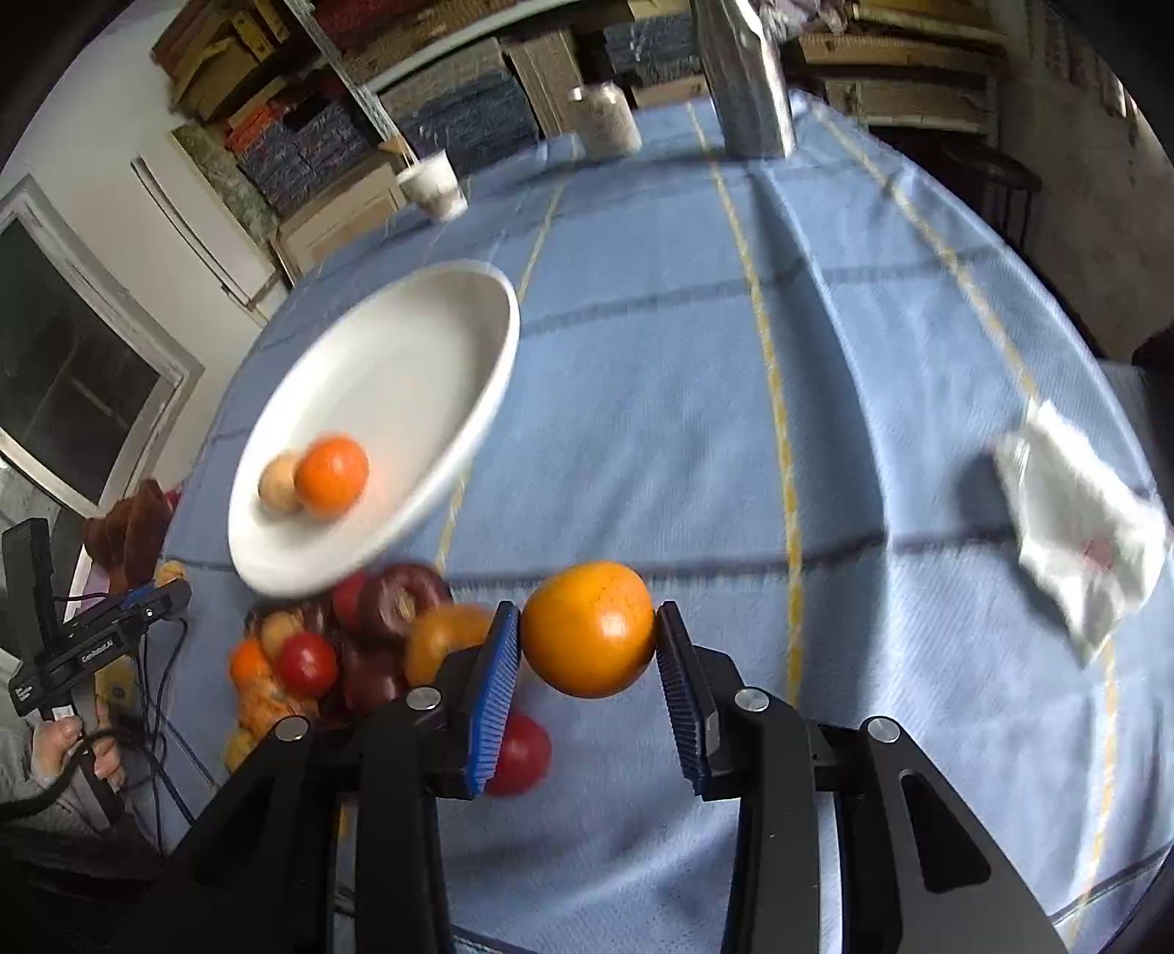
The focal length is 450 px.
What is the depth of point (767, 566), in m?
0.154
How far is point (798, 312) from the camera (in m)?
0.201
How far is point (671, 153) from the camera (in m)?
0.367
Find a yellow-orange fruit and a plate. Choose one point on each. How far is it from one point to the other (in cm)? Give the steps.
Yellow-orange fruit: at (587, 627), depth ≈ 10.3 cm
Plate: at (412, 366), depth ≈ 29.2 cm
Gap in the image plane ≈ 17.6 cm
Depth gap = 29.2 − 10.3 = 18.9 cm
Total distance = √(gap in the image plane² + depth gap²) = √(17.6² + 18.9²) = 25.8 cm
